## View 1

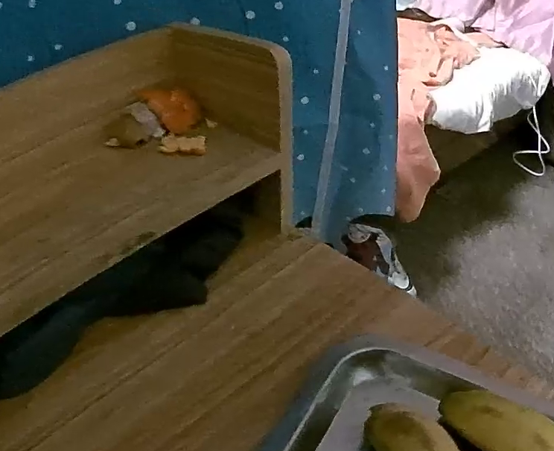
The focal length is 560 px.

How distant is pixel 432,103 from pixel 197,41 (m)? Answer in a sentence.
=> That's roughly 1.049m.
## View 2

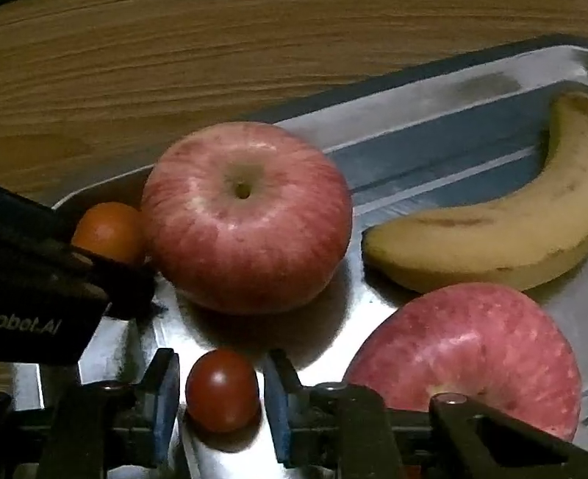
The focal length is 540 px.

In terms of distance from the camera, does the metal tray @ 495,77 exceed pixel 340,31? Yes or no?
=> no
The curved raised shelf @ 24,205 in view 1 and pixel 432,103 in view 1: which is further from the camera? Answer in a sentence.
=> That would be pixel 432,103 in view 1.
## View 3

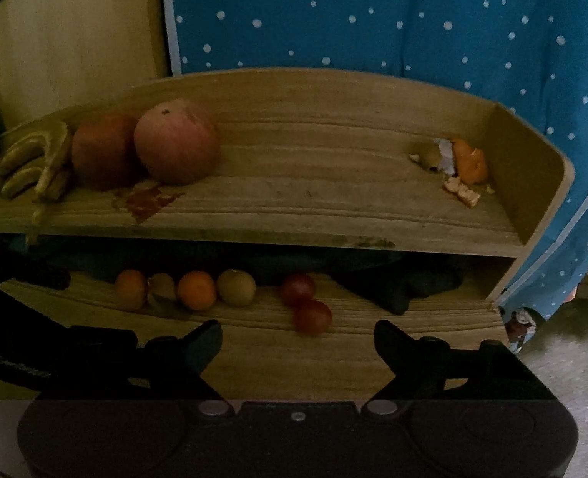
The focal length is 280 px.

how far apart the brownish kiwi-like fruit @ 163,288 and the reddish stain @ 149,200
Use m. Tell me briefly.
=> Approximately 0.066m.
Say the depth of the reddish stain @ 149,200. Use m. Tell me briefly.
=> Around 0.192m.
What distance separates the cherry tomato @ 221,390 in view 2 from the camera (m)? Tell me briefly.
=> 0.151m, roughly.
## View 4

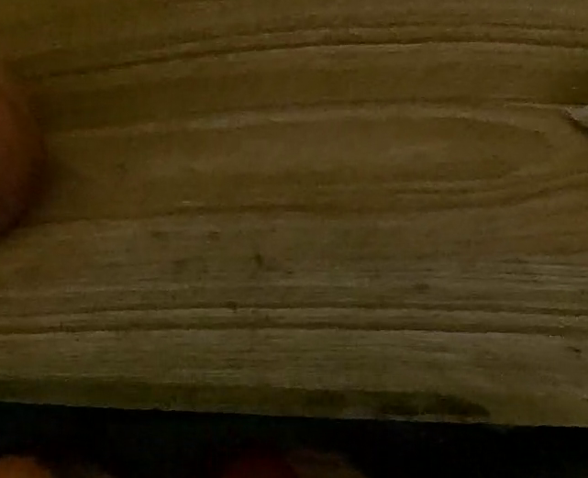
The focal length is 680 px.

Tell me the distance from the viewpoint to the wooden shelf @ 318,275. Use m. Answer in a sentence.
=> I'd say 0.162m.
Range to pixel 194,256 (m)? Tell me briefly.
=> Close to 0.174m.
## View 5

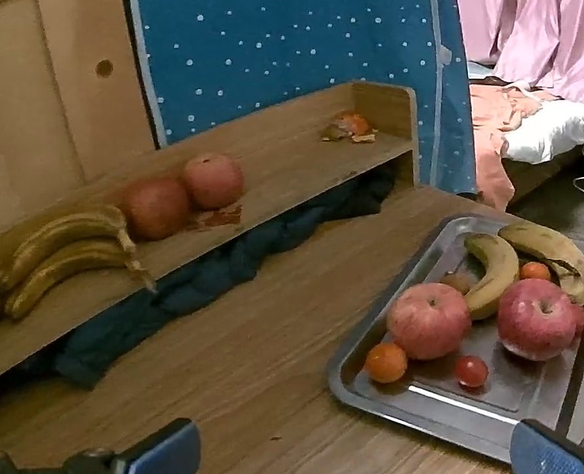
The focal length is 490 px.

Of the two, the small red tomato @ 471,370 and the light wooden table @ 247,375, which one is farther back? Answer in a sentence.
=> That's the light wooden table.
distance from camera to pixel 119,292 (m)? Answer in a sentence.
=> It's roughly 0.439m from the lens.
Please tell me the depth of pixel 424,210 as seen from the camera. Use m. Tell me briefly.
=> Estimated at 0.601m.
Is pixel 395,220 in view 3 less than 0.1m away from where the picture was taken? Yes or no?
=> no
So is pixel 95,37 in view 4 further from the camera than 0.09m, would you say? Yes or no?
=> yes
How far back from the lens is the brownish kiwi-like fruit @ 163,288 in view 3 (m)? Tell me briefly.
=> Looks like 0.193m.
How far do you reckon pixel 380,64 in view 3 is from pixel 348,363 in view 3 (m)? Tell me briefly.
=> Around 0.232m.
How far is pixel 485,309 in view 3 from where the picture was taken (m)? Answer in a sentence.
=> Pixel 485,309 in view 3 sits about 0.198m away.
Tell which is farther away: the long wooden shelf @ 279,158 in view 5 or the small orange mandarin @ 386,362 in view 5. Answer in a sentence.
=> The long wooden shelf is the farther one.
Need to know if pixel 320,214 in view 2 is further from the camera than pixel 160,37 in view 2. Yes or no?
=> no
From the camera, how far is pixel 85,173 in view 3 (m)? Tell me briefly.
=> Around 0.185m.
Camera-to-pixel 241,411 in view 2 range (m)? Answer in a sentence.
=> That's 0.155m.
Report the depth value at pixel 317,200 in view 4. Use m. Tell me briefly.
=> Approximately 0.180m.
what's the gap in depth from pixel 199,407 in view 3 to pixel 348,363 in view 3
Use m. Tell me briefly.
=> 0.123m farther.
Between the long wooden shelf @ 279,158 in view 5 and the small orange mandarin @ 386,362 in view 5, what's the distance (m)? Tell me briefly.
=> approx 0.340m
